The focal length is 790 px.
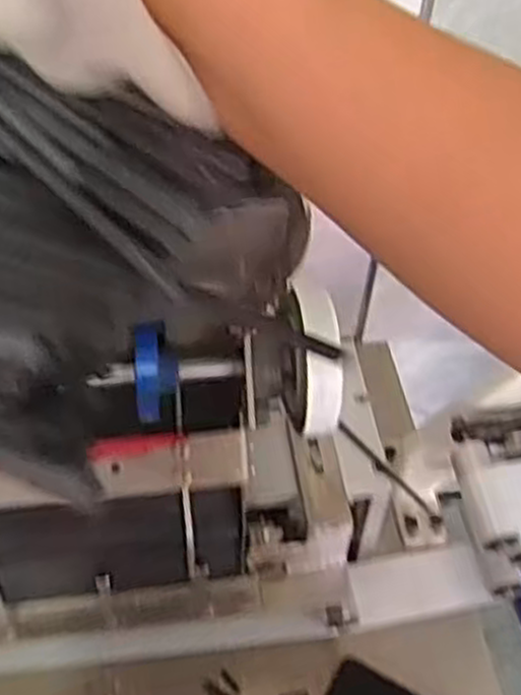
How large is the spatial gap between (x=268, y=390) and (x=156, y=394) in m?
0.09

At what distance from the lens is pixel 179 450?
25.02 inches

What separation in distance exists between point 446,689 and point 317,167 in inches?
26.24

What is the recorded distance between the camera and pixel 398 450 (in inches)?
33.61

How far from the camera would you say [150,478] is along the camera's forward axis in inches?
24.78

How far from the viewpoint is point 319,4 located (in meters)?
0.18

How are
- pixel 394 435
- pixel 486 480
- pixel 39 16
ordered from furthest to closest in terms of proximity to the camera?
pixel 394 435 → pixel 486 480 → pixel 39 16

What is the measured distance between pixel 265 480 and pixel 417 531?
0.20 meters

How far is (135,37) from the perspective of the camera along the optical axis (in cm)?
18.3

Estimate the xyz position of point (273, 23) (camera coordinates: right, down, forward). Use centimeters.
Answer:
(0.3, -7.6, 18.0)

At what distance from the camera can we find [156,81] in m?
0.19

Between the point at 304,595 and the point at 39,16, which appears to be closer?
the point at 39,16

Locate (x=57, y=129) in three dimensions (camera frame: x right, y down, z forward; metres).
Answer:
(-0.052, -0.056, 0.203)

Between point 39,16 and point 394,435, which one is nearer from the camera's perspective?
point 39,16

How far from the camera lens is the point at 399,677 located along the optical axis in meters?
0.76

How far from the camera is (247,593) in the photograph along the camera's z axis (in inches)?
28.16

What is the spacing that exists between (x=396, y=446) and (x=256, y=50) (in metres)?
0.73

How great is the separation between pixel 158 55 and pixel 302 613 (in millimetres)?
639

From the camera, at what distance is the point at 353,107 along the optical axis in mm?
187

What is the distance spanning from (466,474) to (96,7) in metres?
0.61

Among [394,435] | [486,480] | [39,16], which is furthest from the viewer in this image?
[394,435]

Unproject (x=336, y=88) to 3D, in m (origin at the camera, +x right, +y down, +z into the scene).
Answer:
(0.019, -0.063, 0.186)
